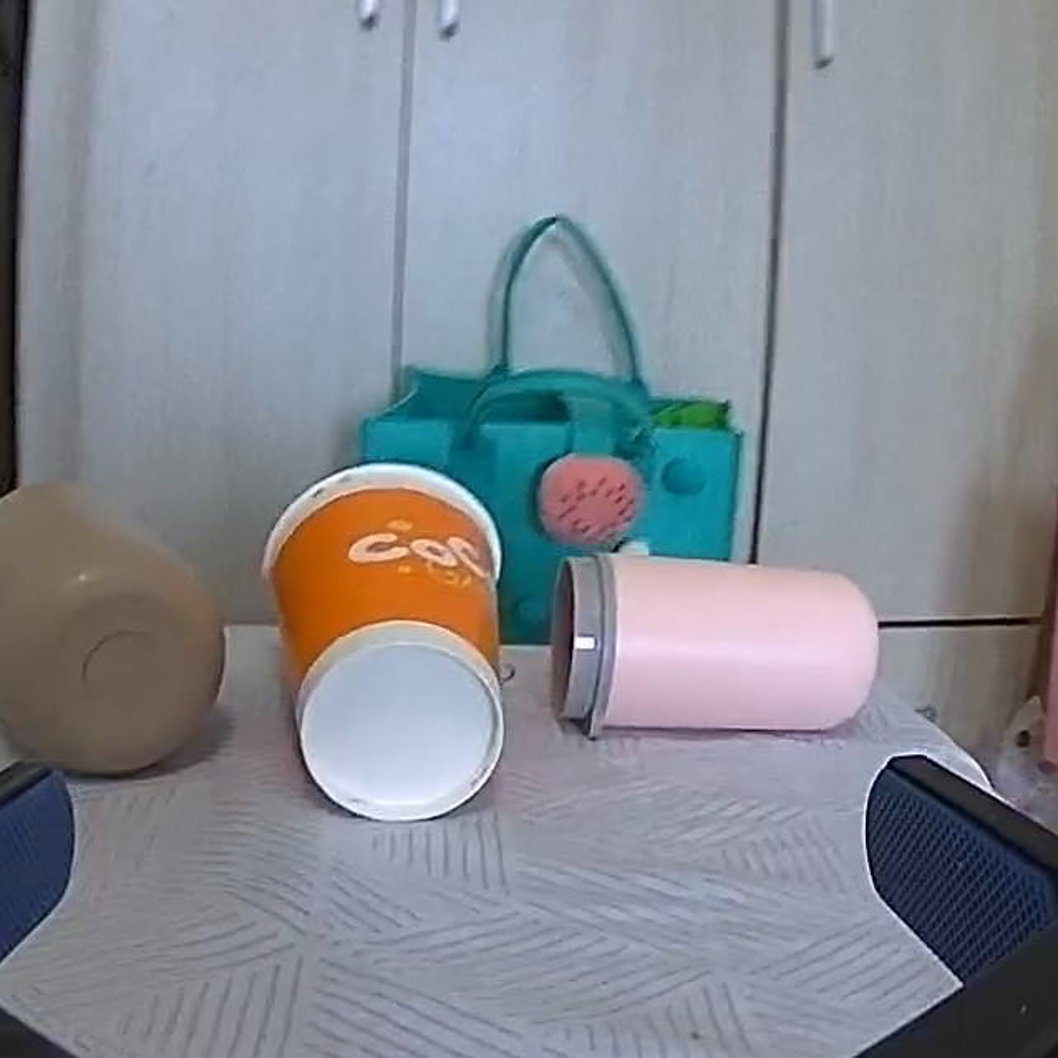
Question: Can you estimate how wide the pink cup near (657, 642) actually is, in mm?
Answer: ~59 mm

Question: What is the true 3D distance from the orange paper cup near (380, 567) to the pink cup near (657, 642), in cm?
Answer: ~10.0 cm

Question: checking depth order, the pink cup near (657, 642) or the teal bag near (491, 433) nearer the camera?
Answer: the pink cup

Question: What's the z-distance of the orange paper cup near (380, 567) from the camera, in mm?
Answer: ~382 mm

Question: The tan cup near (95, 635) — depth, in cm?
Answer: ~34.7 cm

